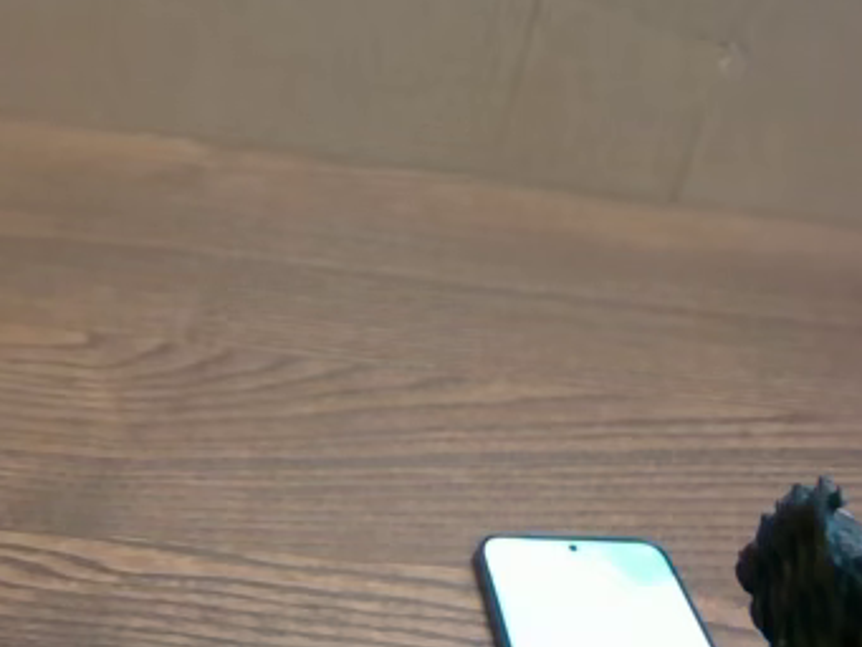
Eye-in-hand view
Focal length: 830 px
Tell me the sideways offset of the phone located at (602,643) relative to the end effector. Something like 101 mm right.
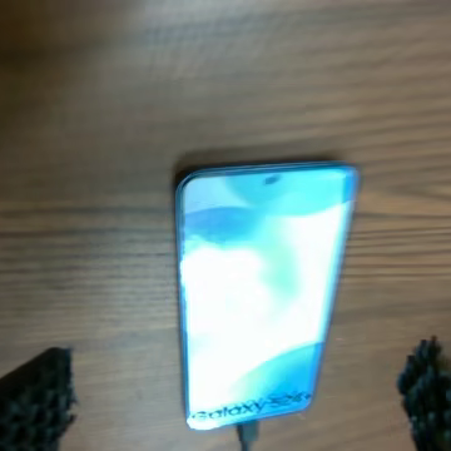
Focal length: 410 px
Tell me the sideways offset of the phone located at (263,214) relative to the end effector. Something like 16 mm right.
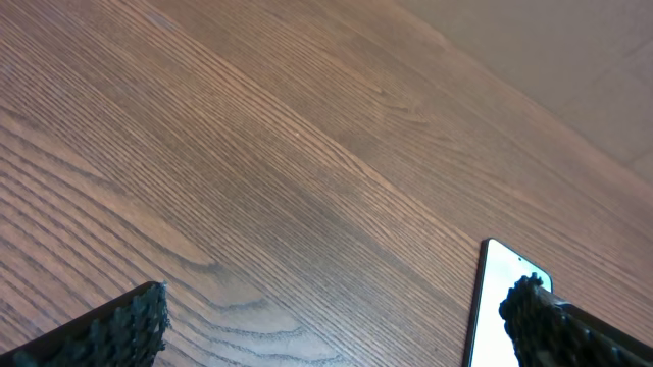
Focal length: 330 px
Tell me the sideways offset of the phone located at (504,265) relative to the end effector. Something like 166 mm right.
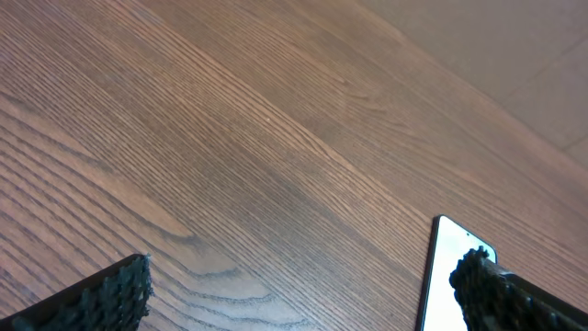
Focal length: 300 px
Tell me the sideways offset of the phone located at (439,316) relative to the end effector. Something like 36 mm right.
